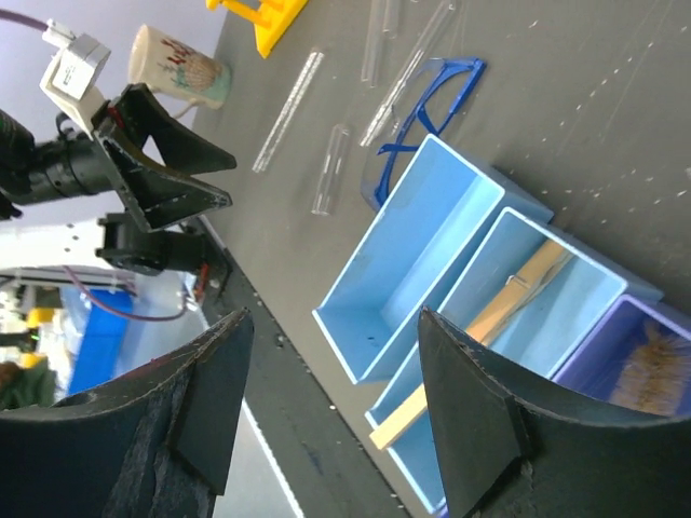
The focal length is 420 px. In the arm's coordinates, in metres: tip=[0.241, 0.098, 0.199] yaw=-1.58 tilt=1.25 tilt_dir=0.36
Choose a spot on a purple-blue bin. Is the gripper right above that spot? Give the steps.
Purple-blue bin: pixel (591, 371)
Where the gripper would land: (545, 335)
Error right in the image ≈ 0.033 m
Error up in the image ≈ -0.022 m
Image right, in the arm's axes = (cos(yaw), sin(yaw)) = (cos(-1.58), sin(-1.58)) = (-0.009, -1.000)
Image up, in the arm's axes = (-sin(yaw), cos(yaw)) = (1.000, -0.009)
Move = error right · image right + error up · image up = 0.033 · (-0.009, -1.000) + (-0.022) · (1.000, -0.009) = (-0.022, -0.033) m
Goal = tip + move = (0.241, 0.098) + (-0.022, -0.033) = (0.219, 0.065) m
Length of the move = √((-0.022)² + (-0.033)²) = 0.040 m
Lined up (within 0.02 m)? 0.040 ≥ 0.02, so no
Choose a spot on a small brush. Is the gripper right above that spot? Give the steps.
Small brush: pixel (655, 372)
Where the gripper would land: (545, 335)
Error right in the image ≈ 0.062 m
Error up in the image ≈ -0.021 m
Image right, in the arm's axes = (cos(yaw), sin(yaw)) = (cos(-1.58), sin(-1.58)) = (-0.009, -1.000)
Image up, in the arm's axes = (-sin(yaw), cos(yaw)) = (1.000, -0.009)
Move = error right · image right + error up · image up = 0.062 · (-0.009, -1.000) + (-0.021) · (1.000, -0.009) = (-0.022, -0.062) m
Goal = tip + move = (0.241, 0.098) + (-0.022, -0.062) = (0.219, 0.036) m
Length of the move = √((-0.022)² + (-0.062)²) = 0.066 m
Lined up (within 0.02 m)? 0.066 ≥ 0.02, so no
